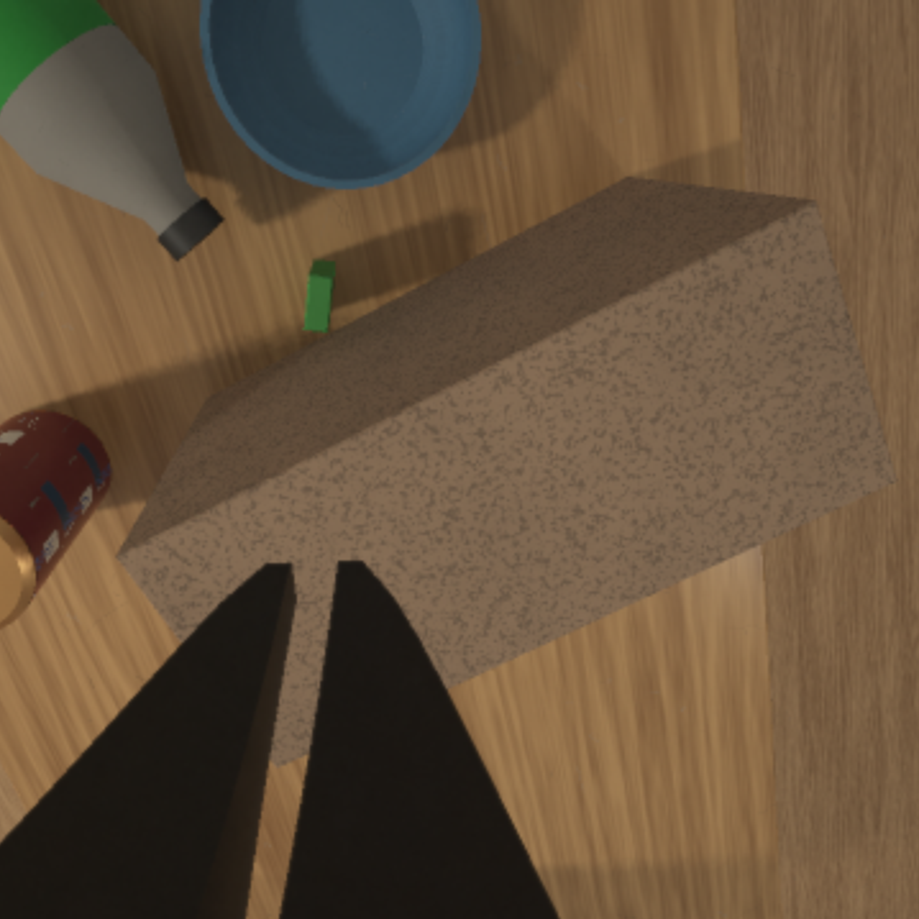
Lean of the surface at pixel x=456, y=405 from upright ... 90°
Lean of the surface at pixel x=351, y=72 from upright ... 90°
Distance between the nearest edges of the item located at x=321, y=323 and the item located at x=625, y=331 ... 1.0 cm
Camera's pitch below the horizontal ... 67°
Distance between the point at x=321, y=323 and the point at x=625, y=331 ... 16.5 cm
